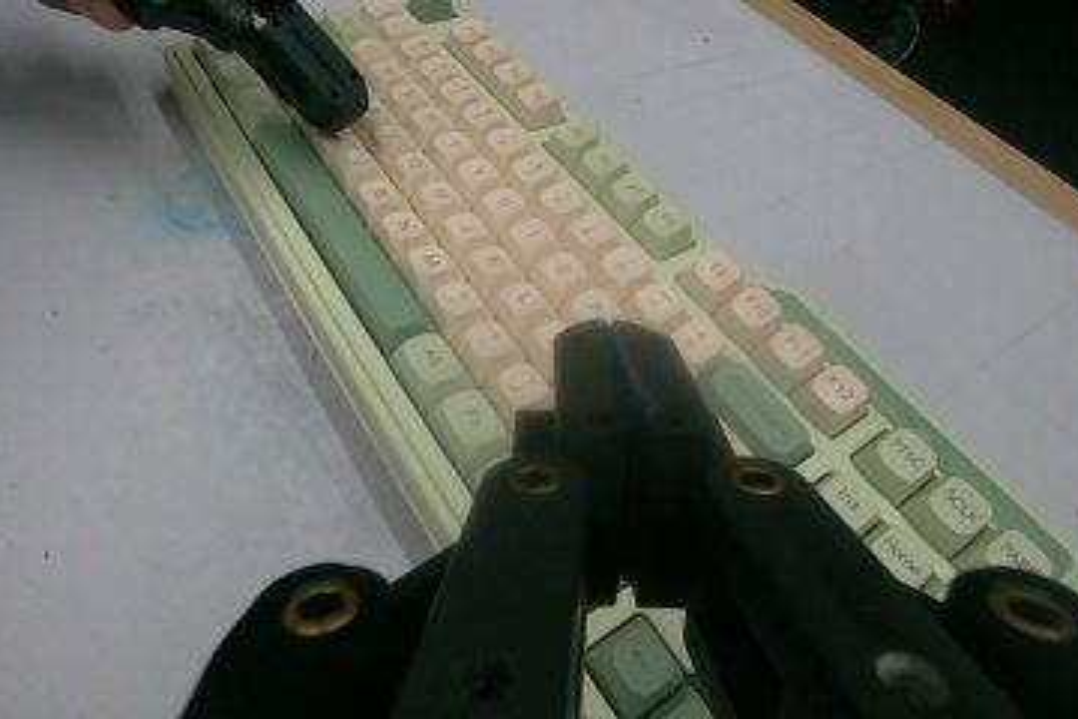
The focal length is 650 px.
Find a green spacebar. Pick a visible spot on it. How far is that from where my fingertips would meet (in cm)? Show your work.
Where the fingertips would meet: at (607, 397), depth ~ 11.2 cm
Green spacebar: at (396, 322), depth ~ 19.9 cm
Ahead = object depth - fingertip depth = 19.9 - 11.2 = 8.7 cm
Right of the fingertips ~ -5.7 cm
Down from the fingertips ~ -1.8 cm
Total distance = sqrt(ahead**2 + right**2 + down**2) = sqrt(8.7**2 + (-5.7)**2 + (-1.8)**2) = 10.6 cm
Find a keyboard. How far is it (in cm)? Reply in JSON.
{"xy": [462, 226], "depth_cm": 22.8}
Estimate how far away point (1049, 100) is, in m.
1.475
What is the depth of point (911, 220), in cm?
33.9
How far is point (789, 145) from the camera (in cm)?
36.3
